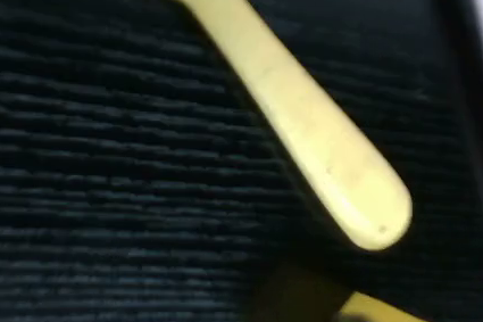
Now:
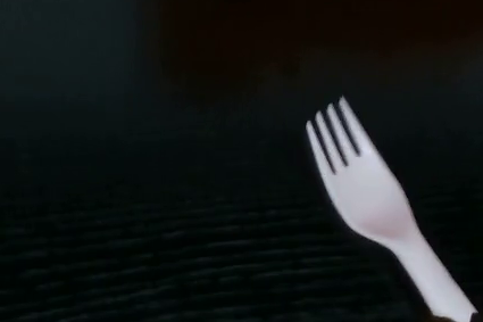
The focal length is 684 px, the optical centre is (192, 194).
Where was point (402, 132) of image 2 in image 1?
out of view
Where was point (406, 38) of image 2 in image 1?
out of view
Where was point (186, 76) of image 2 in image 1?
out of view
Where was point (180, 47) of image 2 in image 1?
out of view
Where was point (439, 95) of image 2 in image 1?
out of view
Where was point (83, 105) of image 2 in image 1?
out of view
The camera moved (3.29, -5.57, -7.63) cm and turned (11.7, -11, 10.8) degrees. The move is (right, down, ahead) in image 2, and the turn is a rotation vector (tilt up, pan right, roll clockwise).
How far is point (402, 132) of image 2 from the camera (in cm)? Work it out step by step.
Match in image 1: out of view, so can't triangulate
Depth by eye: about 28.7 cm
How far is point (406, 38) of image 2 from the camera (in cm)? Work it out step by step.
Match in image 1: out of view, so can't triangulate
Depth by eye: about 29.5 cm
